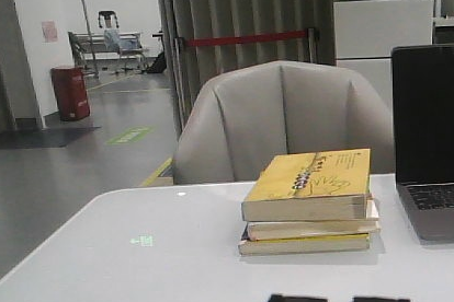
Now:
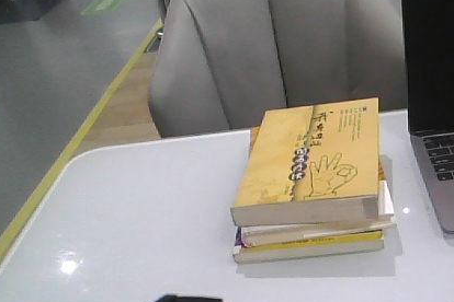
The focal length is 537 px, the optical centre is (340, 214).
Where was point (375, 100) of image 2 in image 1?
[368, 149]
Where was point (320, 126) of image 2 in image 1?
[321, 162]
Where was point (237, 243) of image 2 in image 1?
[243, 238]
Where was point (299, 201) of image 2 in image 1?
[300, 198]
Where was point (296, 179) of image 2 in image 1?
[298, 188]
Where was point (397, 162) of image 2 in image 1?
[384, 202]
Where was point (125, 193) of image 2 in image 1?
[146, 214]
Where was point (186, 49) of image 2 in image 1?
[209, 127]
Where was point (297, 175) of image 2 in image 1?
[299, 186]
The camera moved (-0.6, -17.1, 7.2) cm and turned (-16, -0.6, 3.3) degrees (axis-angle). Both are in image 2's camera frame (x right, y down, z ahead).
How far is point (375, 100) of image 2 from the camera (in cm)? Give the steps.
In image 1: (368, 149)
Lens distortion: small
With the camera's turn undone = (368, 149) rotated by (16, 0.6, -3.3) degrees = (367, -15)
Disparity in y = -15 − 100 = -115 px
Pixels from centre = -15 − 214 = -229 px
Depth = (focal length × move down − pixels from centre × move ahead) / disparity = (537 × (-17.1) − (-229) × 7.2) / (-115) = (-9182.7 − (-1648.8)) / (-115) = -7533.9 / (-115) = 65.5 cm
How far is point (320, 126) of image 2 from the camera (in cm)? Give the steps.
In image 1: (321, 162)
Lens distortion: small
With the camera's turn undone = (321, 162) rotated by (16, 0.6, -3.3) degrees = (318, 3)
Disparity in y = 3 − 126 = -123 px
Pixels from centre = 3 − 214 = -211 px
Depth = (focal length × move down − pixels from centre × move ahead) / disparity = (537 × (-17.1) − (-211) × 7.2) / (-123) = (-9182.7 − (-1519.2)) / (-123) = -7663.5 / (-123) = 62.3 cm
